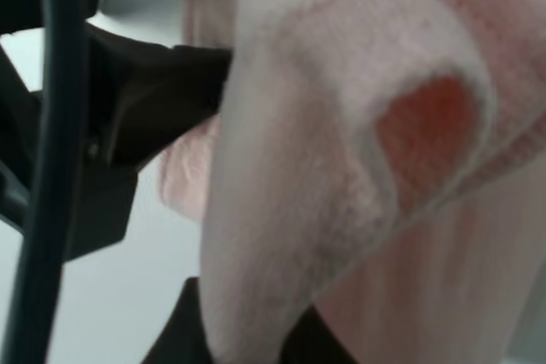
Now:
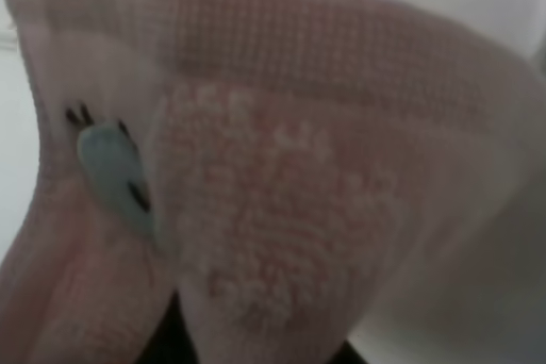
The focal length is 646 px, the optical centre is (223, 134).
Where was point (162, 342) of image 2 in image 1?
on the gripper
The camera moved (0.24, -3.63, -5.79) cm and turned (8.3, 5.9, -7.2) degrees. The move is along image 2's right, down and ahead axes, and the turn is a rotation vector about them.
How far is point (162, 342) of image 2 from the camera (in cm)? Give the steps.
Same point in image 1: it moves with the camera, so can't triangulate
Estimated depth ≈ 9.3 cm
